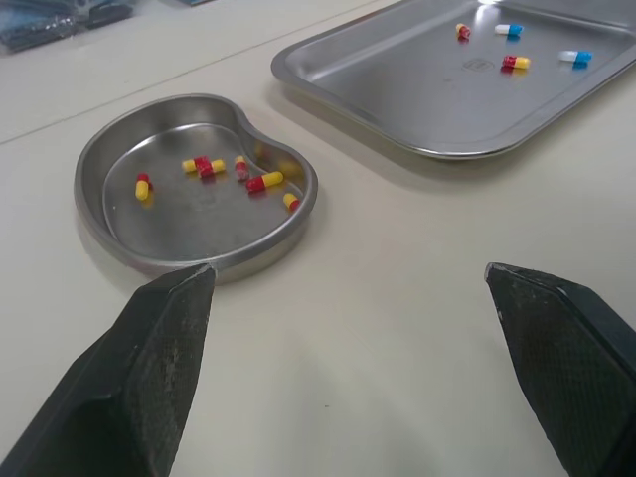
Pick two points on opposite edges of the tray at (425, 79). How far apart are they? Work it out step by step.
True size ≈ 21.8 cm
Edge pixels: (280, 79), (608, 79)
Size in the image = 608 − 280 = 328 px
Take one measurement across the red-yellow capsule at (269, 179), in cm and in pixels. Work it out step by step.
True size ≈ 2.2 cm
Edge pixels: (246, 187), (282, 176)
Size in the image = √((282 − 246)² + (187 − 176)²) = 38 px
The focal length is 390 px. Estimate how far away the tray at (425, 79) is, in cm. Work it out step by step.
Distance = focal length × true size / size in the image = 390 × 21.8 / 328 = 25.9 cm
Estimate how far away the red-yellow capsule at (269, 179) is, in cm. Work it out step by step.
Distance = focal length × true size / size in the image = 390 × 2.2 / 38 = 22.6 cm
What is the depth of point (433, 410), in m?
0.147
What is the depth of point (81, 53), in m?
0.442
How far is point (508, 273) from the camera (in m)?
0.094
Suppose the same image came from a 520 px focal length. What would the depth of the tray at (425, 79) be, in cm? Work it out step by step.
Distance = focal length × true size / size in the image = 520 × 21.8 / 328 = 34.6 cm
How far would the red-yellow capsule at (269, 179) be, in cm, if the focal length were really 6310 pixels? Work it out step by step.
Distance = focal length × true size / size in the image = 6310 × 2.2 / 38 = 365.3 cm
